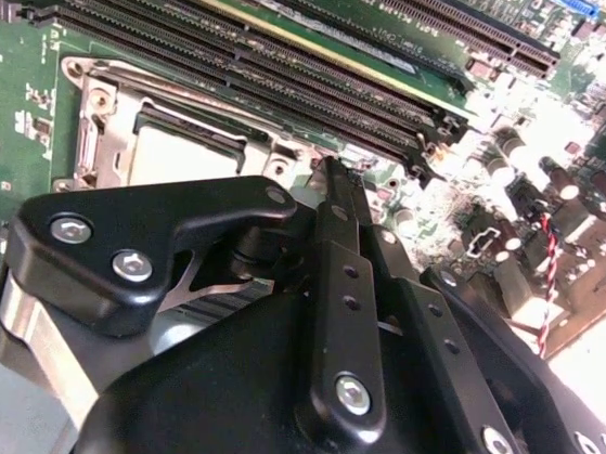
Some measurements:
spatial distance the chip seen at (179, 154) to the surface at (319, 69) (centimetres) ... 6.1
spatial distance the surface at (47, 414) to the surface at (540, 314) (centimetres) ... 20.8
the chip seen at (179, 154) depth estimate (centimetres) ... 16.1
dist the surface at (308, 245) to the surface at (222, 27) (centimetres) ... 8.2
